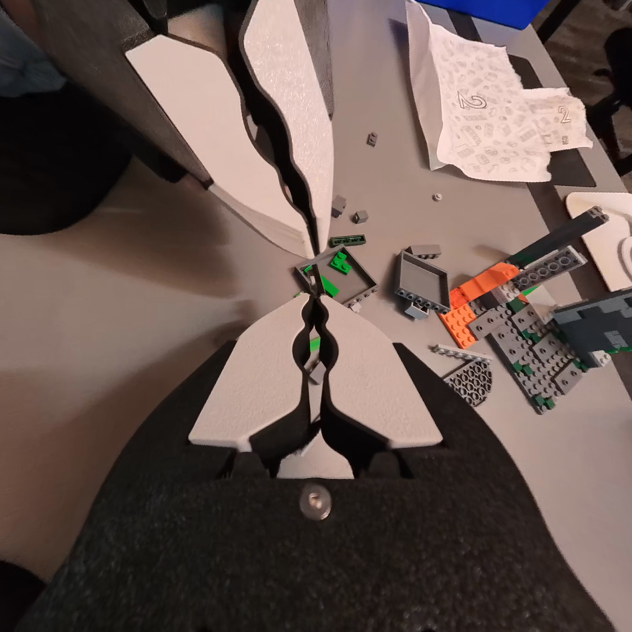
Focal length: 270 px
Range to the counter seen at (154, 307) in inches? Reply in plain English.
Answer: Roughly 7.1 inches from the viewpoint.
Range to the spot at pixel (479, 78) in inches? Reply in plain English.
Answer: Roughly 14.3 inches from the viewpoint.
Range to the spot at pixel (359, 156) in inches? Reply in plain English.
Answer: Roughly 10.7 inches from the viewpoint.
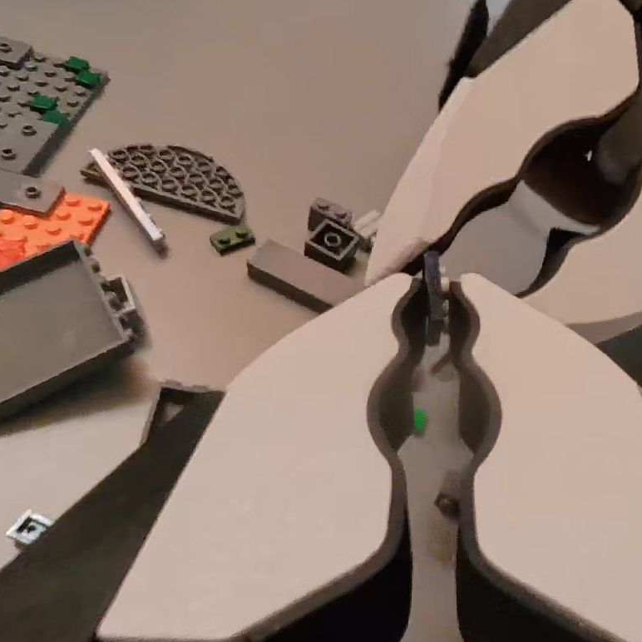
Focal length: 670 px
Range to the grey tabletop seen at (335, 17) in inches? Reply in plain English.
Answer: Roughly 15.9 inches from the viewpoint.
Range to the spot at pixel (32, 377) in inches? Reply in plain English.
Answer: Roughly 9.0 inches from the viewpoint.
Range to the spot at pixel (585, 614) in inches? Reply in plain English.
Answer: Roughly 2.4 inches from the viewpoint.
